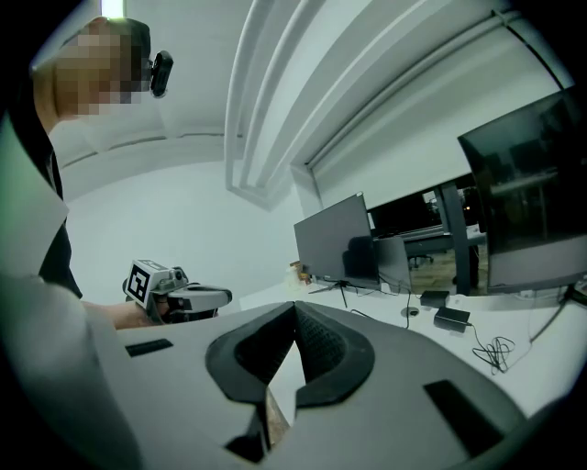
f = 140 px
Input: What's the depth to the point at (348, 187)?
a) 23.9 inches
b) 37.7 inches
Output: b
Input: Estimate the distance from the camera to the point at (262, 251).
a) 115.5 inches
b) 71.4 inches
c) 44.2 inches
d) 27.3 inches
Output: b
Input: Depth-wise, which is further back, the point at (371, 193) or the point at (331, 158)?
a) the point at (371, 193)
b) the point at (331, 158)
Output: b
Input: Can you tell how far the point at (181, 264) is from the camera?
a) 111.9 inches
b) 52.8 inches
c) 76.9 inches
Output: b
